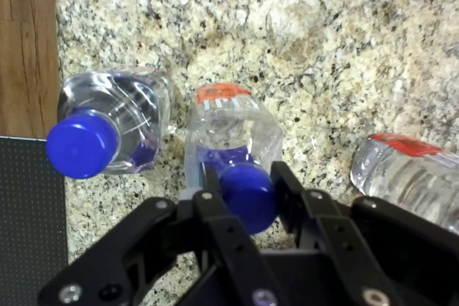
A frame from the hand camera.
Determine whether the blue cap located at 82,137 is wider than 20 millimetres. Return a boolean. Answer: true
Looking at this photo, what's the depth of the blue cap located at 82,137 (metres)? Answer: 0.142 metres
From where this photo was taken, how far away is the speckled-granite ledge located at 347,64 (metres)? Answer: 0.299 metres
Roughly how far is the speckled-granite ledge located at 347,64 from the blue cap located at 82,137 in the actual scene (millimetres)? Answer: 266 millimetres
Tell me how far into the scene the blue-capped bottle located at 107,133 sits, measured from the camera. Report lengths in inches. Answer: 5.9 inches
